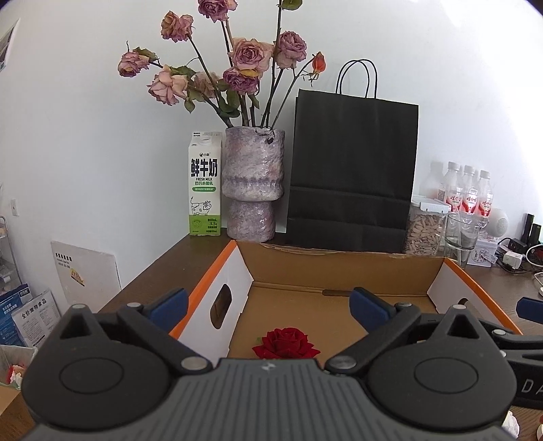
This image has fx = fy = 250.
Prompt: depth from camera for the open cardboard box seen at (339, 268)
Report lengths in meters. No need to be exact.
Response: 0.35

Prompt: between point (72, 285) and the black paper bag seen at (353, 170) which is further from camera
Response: point (72, 285)

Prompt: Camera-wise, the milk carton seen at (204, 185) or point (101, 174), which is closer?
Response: milk carton seen at (204, 185)

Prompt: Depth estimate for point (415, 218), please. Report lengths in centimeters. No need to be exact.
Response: 48

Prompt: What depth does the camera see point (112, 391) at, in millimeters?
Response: 41

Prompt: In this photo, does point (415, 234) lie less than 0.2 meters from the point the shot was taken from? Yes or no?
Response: no

